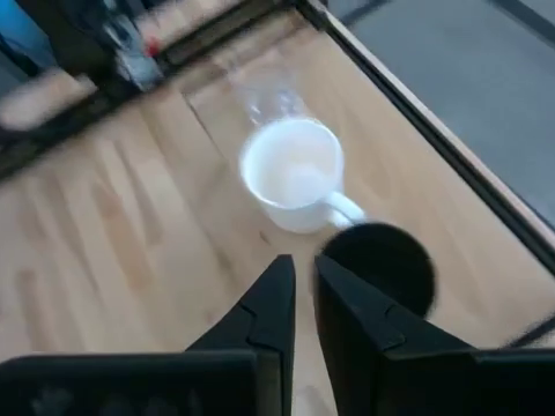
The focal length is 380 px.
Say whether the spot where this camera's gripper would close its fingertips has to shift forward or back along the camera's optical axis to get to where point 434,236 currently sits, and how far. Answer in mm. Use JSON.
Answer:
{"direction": "forward", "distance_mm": 382}

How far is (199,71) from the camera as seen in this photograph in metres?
0.704

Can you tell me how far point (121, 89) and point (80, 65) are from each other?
9.9 cm

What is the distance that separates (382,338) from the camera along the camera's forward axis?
0.064 meters

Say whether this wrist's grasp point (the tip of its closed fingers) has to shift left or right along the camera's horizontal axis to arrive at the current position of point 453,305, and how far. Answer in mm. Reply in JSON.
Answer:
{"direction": "right", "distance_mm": 204}

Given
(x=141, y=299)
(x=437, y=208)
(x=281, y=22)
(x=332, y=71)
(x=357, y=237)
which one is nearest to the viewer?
(x=357, y=237)

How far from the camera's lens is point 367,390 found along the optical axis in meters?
0.068

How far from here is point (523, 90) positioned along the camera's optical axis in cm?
146.5

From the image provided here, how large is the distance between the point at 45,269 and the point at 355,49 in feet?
2.055

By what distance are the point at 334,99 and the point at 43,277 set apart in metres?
0.550

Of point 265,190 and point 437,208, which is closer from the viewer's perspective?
point 265,190

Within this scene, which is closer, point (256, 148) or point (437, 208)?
point (256, 148)

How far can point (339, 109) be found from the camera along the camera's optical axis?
59.4 centimetres

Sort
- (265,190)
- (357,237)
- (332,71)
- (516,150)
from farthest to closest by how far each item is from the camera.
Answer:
(516,150) > (332,71) > (265,190) > (357,237)

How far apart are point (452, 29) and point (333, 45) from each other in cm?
129.3

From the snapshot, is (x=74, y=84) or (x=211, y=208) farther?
(x=74, y=84)

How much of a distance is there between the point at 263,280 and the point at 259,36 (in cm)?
70.8

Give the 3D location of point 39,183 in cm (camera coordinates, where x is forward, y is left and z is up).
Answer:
(67.9, 43.2, 4.5)

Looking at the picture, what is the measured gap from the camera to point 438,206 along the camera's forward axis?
0.506 m

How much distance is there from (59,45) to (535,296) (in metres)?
0.731

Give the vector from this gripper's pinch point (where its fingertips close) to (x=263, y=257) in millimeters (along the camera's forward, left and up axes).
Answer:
(437, 31, -52)

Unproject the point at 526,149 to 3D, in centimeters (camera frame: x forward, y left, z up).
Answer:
(137.7, -91.5, 21.5)

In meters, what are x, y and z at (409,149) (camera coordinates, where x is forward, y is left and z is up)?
(0.545, -0.191, 0.084)

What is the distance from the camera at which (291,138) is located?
352mm

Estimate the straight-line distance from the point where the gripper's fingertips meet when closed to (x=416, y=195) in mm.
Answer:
447

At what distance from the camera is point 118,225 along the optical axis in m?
0.612

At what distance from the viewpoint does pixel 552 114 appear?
4.619 feet
